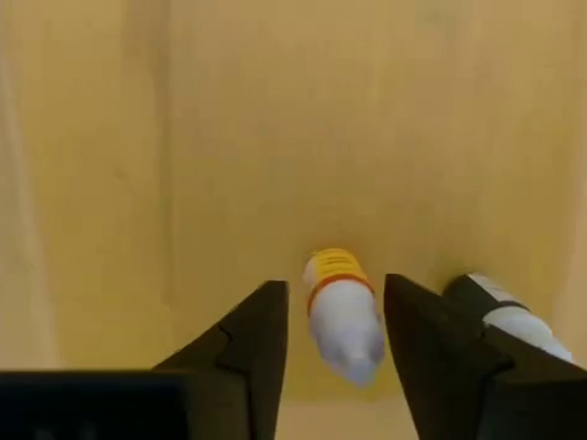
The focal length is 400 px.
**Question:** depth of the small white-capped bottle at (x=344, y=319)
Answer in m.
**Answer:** ~0.091 m

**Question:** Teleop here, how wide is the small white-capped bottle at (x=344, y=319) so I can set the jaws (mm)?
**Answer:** ~16 mm

